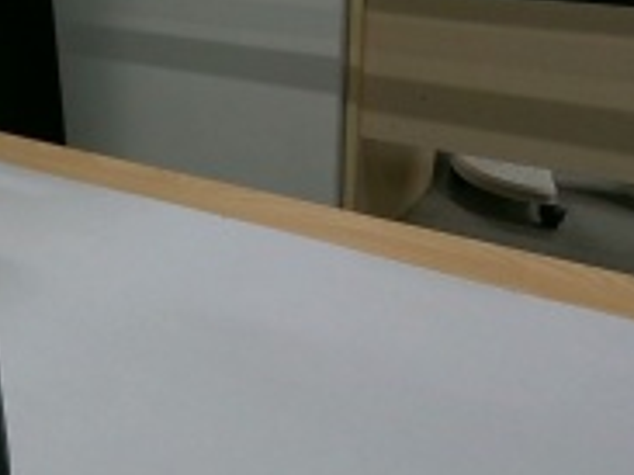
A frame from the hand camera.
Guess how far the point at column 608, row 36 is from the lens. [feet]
4.4
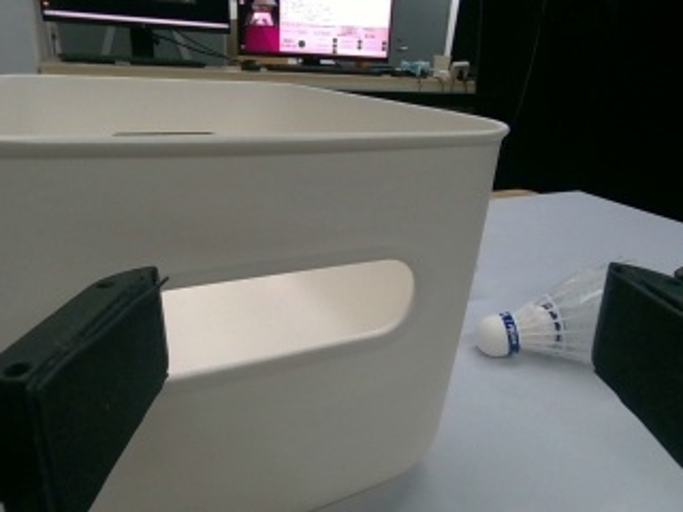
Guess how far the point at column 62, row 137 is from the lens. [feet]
0.3
